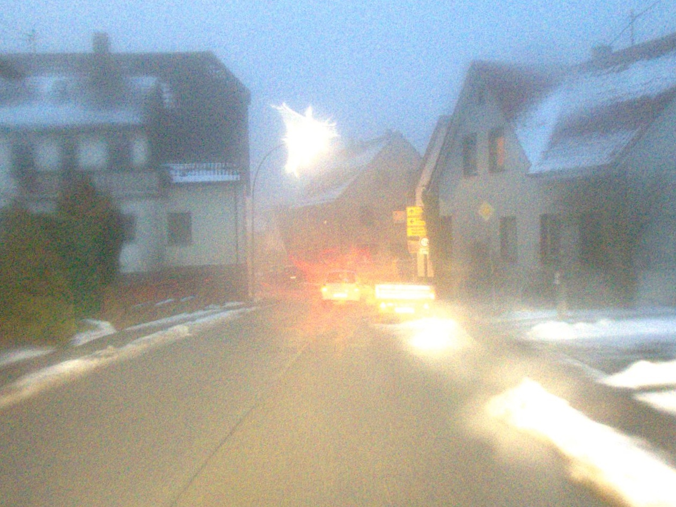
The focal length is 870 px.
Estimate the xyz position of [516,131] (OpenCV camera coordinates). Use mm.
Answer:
(5948, -3868, 28869)

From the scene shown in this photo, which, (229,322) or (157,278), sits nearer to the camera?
(229,322)

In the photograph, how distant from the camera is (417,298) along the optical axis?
2458 cm

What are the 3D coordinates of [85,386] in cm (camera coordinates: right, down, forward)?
(-327, 164, 1125)

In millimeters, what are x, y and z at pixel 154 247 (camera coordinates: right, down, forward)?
(-6826, -231, 32315)

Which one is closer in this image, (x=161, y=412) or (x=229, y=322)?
(x=161, y=412)

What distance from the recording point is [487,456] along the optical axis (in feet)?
23.3

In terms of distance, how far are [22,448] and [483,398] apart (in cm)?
522

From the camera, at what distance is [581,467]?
674cm

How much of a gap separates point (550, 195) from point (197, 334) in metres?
12.9

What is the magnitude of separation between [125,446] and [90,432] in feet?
2.23

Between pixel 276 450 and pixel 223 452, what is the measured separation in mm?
448

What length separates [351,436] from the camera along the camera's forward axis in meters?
7.91

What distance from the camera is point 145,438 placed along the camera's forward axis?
7.76 m

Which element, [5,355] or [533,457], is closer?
[533,457]

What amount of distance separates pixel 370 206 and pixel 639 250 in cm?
2508

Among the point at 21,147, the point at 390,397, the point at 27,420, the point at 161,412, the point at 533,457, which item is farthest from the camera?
the point at 21,147

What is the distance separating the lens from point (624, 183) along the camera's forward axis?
23723 mm

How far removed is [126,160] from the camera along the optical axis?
34.9 metres

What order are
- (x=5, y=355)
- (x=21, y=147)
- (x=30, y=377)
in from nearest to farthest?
(x=30, y=377) < (x=5, y=355) < (x=21, y=147)

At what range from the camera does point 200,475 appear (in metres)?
6.48

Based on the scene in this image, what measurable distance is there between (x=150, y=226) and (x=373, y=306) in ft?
36.9

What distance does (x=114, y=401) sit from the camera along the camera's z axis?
32.7 feet
